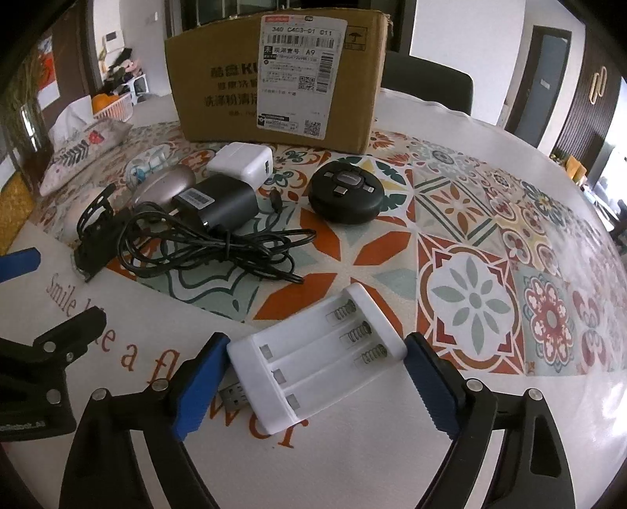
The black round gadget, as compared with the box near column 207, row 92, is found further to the right in the image.
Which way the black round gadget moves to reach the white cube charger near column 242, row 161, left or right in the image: left.
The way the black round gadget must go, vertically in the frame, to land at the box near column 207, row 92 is up.
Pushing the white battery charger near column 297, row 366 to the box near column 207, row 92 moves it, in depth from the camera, farther
